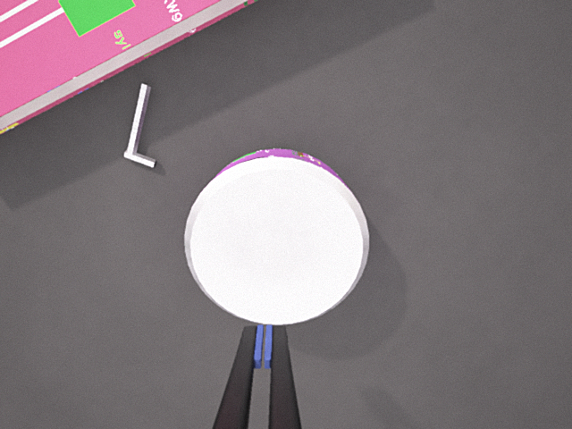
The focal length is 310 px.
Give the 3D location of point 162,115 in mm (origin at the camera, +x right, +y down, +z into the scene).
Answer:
(-61, -49, 151)

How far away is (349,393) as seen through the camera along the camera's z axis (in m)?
0.214

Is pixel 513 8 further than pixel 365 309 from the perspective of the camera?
No

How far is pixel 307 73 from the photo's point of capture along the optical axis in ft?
0.477

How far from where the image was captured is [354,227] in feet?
0.439

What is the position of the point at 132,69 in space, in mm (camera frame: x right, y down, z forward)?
(-72, -68, 144)

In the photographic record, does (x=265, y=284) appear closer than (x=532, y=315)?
Yes

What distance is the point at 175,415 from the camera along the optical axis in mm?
219

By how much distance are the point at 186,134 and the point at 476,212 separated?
161 millimetres

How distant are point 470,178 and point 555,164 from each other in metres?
0.044

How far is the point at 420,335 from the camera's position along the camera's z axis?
0.197m

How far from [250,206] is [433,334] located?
0.152m

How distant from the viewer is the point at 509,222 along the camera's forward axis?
17.1 centimetres

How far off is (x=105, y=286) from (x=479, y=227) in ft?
0.722

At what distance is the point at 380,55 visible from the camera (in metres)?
0.143

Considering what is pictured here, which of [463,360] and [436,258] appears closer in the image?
[436,258]

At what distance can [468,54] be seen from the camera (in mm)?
143
